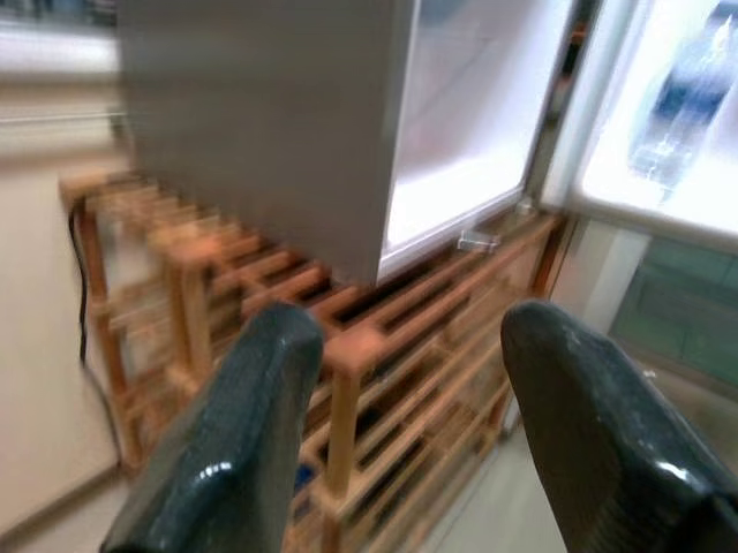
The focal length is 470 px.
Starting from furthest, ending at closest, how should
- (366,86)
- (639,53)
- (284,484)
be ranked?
(639,53) > (366,86) > (284,484)

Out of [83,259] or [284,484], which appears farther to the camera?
[83,259]

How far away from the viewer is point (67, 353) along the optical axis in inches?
27.28

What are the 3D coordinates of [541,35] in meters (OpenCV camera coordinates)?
(0.205, -0.295, 0.572)

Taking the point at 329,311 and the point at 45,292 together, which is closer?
the point at 329,311

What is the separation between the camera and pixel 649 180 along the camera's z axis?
1.839 ft

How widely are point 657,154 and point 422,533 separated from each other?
0.734m

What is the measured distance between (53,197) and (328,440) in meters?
0.464

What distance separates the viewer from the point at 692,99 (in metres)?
0.511

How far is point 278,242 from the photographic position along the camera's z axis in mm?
461

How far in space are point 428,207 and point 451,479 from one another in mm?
667

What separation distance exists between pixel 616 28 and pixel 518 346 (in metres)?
0.575

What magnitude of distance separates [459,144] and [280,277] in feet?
0.962

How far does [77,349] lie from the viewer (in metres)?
0.705

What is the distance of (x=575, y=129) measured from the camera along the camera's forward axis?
58.9 centimetres

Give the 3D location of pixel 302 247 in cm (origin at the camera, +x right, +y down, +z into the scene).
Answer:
(-6.7, -2.7, 44.7)

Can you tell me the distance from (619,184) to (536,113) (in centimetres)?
13.9

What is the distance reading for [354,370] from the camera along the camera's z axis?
0.347 meters

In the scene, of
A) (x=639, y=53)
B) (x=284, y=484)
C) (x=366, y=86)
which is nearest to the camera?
(x=284, y=484)

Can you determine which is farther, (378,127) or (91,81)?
(91,81)

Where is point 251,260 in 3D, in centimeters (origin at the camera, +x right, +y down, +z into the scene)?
(-11.9, -1.5, 46.4)

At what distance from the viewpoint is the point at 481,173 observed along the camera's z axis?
25.79 inches

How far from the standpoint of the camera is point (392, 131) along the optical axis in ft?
1.137
